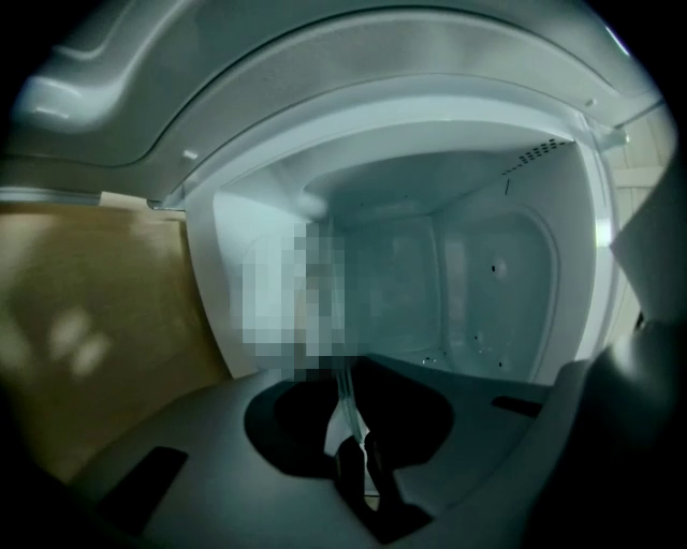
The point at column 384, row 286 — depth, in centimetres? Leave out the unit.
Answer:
31.2
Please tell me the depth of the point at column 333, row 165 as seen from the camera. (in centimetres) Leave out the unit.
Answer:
9.1
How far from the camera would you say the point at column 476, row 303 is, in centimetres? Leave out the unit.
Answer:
19.5
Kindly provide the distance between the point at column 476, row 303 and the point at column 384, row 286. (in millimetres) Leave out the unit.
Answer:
162
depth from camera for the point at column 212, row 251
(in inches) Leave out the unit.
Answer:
3.3
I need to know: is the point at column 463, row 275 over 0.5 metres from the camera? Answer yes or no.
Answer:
No.
